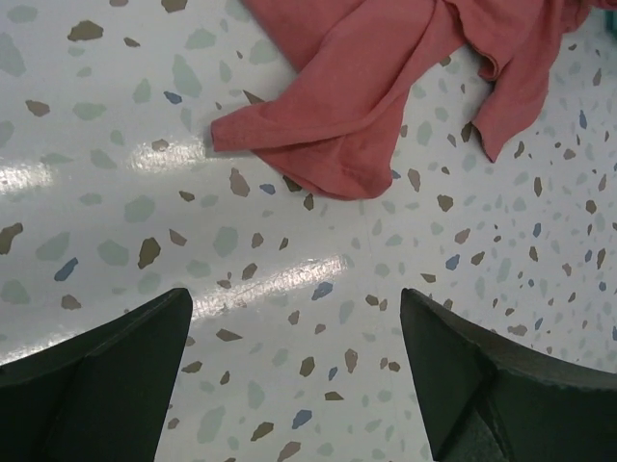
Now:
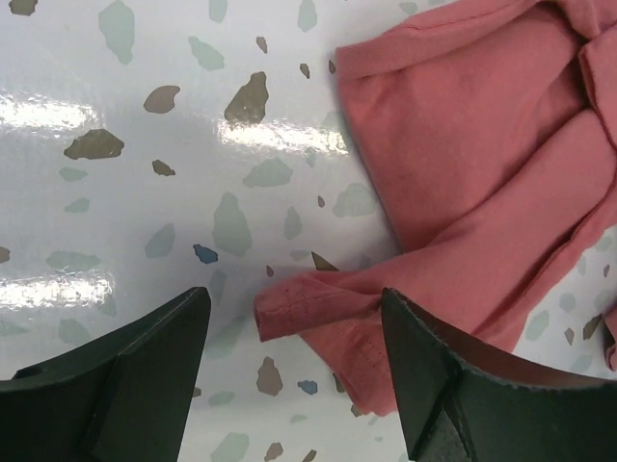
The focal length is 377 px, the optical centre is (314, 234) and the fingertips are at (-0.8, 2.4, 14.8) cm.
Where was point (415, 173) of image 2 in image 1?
[291, 15]
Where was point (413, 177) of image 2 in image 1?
[290, 19]
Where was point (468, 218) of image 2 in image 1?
[329, 33]
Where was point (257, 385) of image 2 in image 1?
[232, 189]
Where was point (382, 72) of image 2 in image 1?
out of view
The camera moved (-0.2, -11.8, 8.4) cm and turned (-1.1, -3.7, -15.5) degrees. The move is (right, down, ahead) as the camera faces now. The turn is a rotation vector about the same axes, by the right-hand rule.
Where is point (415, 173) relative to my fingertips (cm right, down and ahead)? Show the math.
Same point in image 1: (291, 15)
Lens distortion: small
Corrected for the turn = (291, 15) rotated by (1.1, 3.7, 15.5) degrees = (376, 10)
Parallax in y = 10 - 173 = -163 px
Pixels from centre = 10 - 234 = -224 px
Depth = (focal length * move down - pixels from centre * move ahead) / parallax = (377 * (-11.8) - (-224) * 8.4) / (-163) = (-4448.6 - (-1881.6)) / (-163) = -2567 / (-163) = 15.7 cm
Right of the camera = (x - centre x) * depth / focal length = (415 - 314) * 15.7 / 377 = 4.2 cm
Down from the camera = (y - centre y) * depth / focal length = (173 - 234) * 15.7 / 377 = -2.5 cm
Offset = (right, down, depth) - fingertips = (4.2, -2.5, 15.7) - (-0.8, 2.4, 14.8) = (5.0, -4.9, 0.9) cm
Would the fingertips close on that exact spot? no
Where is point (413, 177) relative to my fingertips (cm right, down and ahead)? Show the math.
Same point in image 1: (290, 19)
Lens distortion: small
Corrected for the turn = (290, 19) rotated by (1.1, 3.7, 15.5) degrees = (374, 13)
Parallax in y = 13 - 177 = -164 px
Pixels from centre = 13 - 234 = -221 px
Depth = (focal length * move down - pixels from centre * move ahead) / parallax = (377 * (-11.8) - (-221) * 8.4) / (-164) = (-4448.6 - (-1856.4)) / (-164) = -2592.2 / (-164) = 15.8 cm
Right of the camera = (x - centre x) * depth / focal length = (413 - 314) * 15.8 / 377 = 4.1 cm
Down from the camera = (y - centre y) * depth / focal length = (177 - 234) * 15.8 / 377 = -2.4 cm
Offset = (right, down, depth) - fingertips = (4.1, -2.4, 15.8) - (-0.8, 2.4, 14.8) = (4.9, -4.8, 1.0) cm
Would the fingertips close on that exact spot? no
